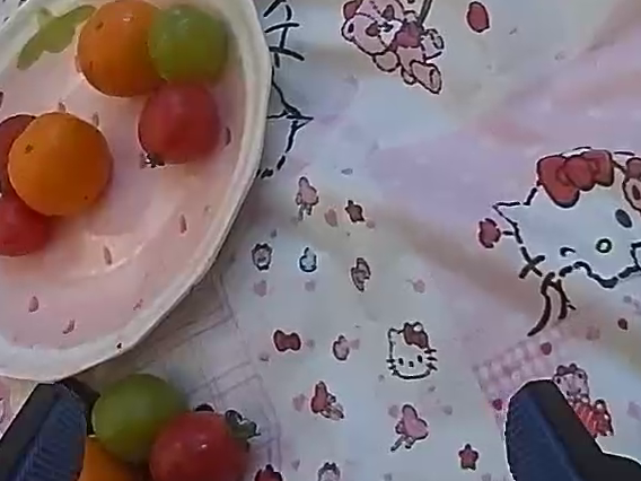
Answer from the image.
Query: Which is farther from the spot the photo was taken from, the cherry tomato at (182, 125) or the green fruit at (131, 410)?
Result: The cherry tomato
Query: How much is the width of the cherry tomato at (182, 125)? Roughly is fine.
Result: 3 centimeters
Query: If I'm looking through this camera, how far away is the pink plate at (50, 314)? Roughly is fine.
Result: 28 centimeters
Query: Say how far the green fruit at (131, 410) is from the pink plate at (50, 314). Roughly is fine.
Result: 8 centimeters
